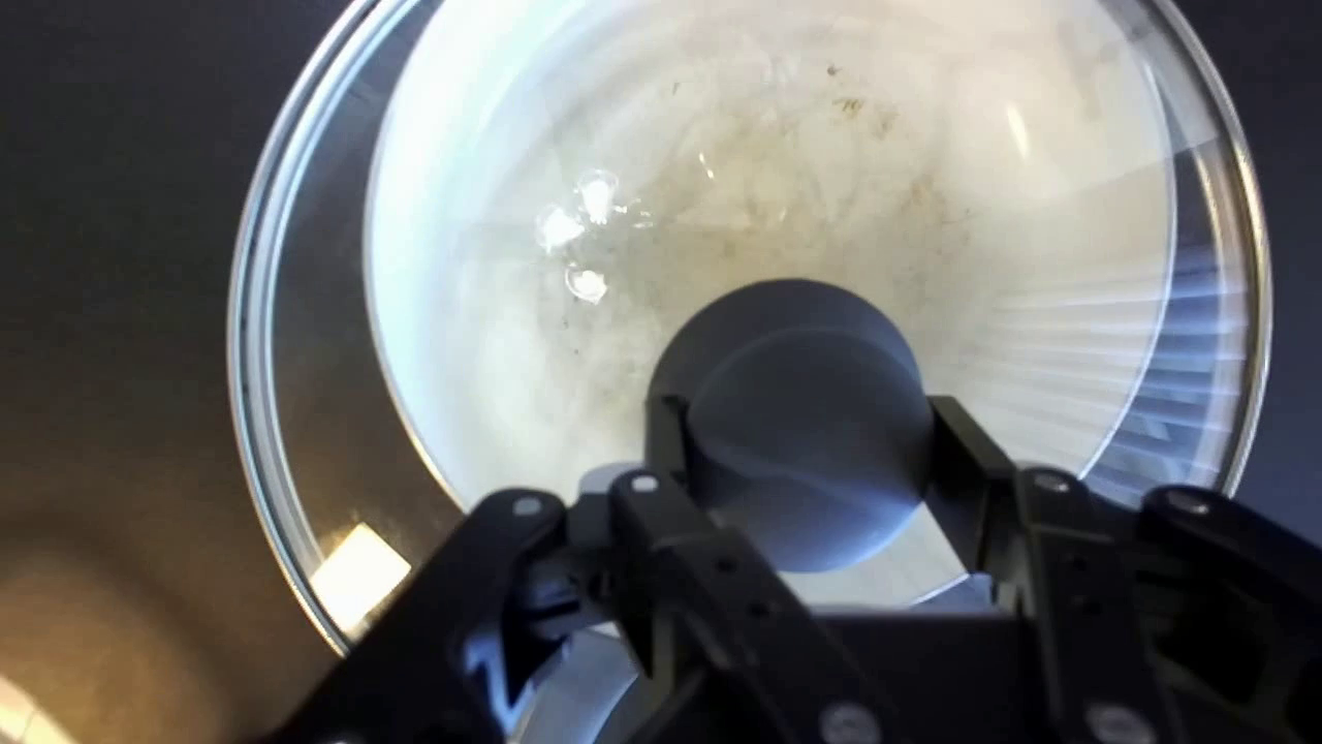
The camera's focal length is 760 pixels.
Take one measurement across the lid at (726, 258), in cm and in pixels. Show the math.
Actual size ~ 25.4 cm
Edges: (232, 347), (1248, 165)
Size in pixels = sqrt((1248 - 232)**2 + (347 - 165)**2) = 1032 px
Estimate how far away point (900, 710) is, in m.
0.082
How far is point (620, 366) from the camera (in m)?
0.325
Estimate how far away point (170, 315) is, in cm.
31.8
